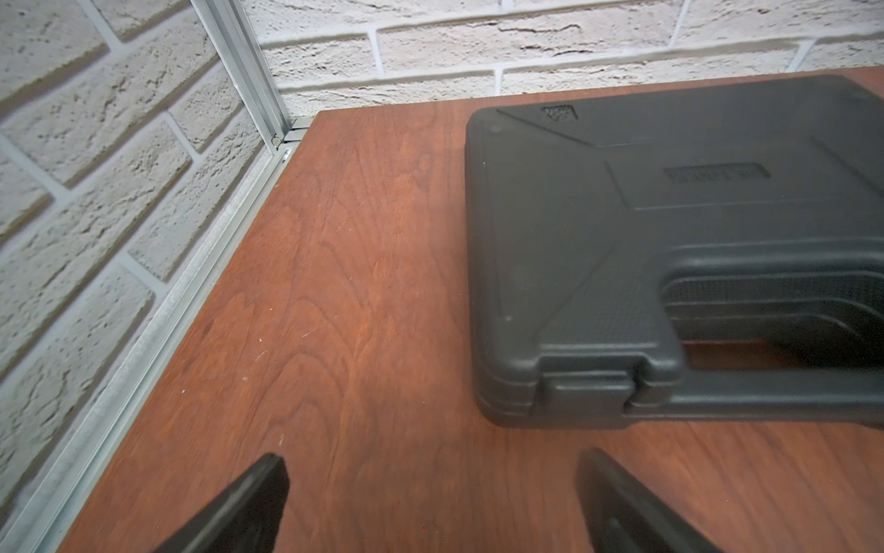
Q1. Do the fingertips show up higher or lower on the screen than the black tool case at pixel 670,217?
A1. lower

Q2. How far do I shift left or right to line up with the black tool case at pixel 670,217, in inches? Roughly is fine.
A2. 4 inches to the right

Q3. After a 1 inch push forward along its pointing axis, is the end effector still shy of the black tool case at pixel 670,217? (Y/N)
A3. Y

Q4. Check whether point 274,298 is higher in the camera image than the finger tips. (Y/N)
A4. Y

